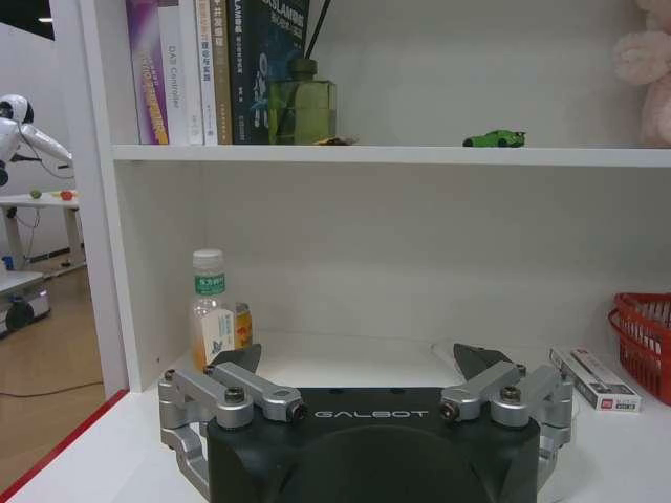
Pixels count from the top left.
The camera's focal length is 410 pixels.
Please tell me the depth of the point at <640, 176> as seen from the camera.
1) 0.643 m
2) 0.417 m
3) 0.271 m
1)
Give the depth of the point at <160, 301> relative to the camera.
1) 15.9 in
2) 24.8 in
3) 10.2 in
2)
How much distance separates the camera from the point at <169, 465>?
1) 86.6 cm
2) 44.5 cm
2)
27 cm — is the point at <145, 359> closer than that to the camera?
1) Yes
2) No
2)
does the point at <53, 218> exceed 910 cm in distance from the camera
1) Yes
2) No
2)
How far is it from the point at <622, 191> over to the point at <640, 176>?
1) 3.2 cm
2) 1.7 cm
1)
